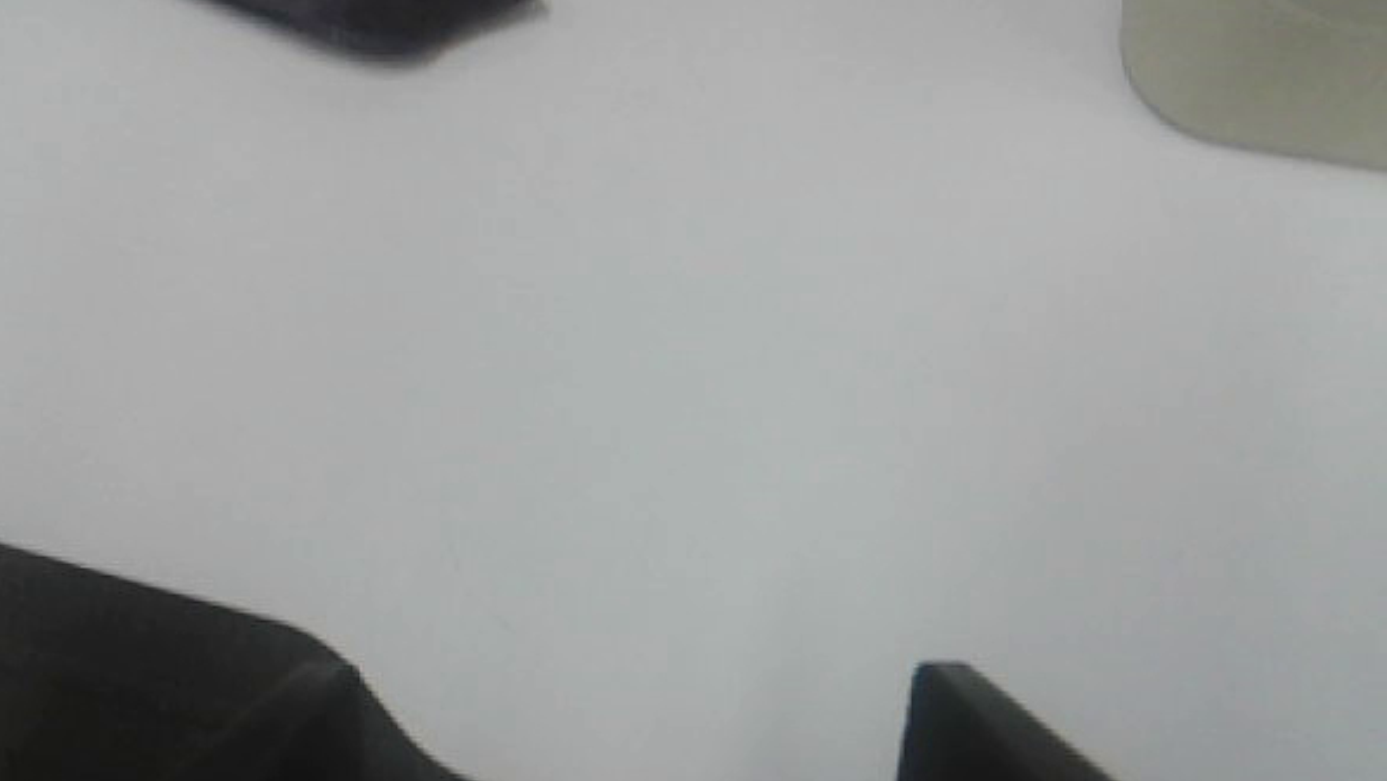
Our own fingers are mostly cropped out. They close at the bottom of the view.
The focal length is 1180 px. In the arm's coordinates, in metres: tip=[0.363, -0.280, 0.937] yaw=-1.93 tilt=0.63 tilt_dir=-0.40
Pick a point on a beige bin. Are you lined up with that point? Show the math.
Beige bin: at (1253, 10)
Where the gripper would land if lowered vertically: (594, 755)
Offset right in the picture ≈ 0.157 m
Offset up in the picture ≈ 0.176 m
Picture right, in the arm's axes = (cos(yaw), sin(yaw)) = (cos(-1.93), sin(-1.93)) = (-0.352, -0.936)
Picture up, in the arm's axes = (-sin(yaw), cos(yaw)) = (0.936, -0.352)
Move = offset right · picture right + offset up · picture up = 0.157 · (-0.352, -0.936) + 0.176 · (0.936, -0.352) = (0.109, -0.209) m
Target = tip + move = (0.363, -0.280) + (0.109, -0.209) = (0.472, -0.489) m
Distance to move = √(0.109² + (-0.209)²) = 0.236 m
Lined up (within 0.02 m)? 0.236 ≥ 0.02, so no
